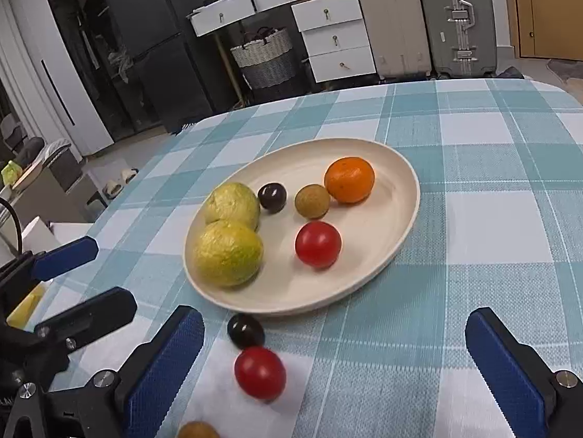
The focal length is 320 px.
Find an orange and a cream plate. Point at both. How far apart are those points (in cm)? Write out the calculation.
Orange: pixel (350, 178), depth ≈ 24.6 cm
Cream plate: pixel (373, 227), depth ≈ 23.7 cm
Difference across the image ≈ 4.1 cm
Depth difference = 24.6 - 23.7 = 0.9 cm
Total distance = √(difference across the image² + depth difference²) = √(4.1² + 0.9²) = 4.2 cm
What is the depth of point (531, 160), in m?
0.249
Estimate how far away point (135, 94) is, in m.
1.958
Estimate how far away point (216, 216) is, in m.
0.233
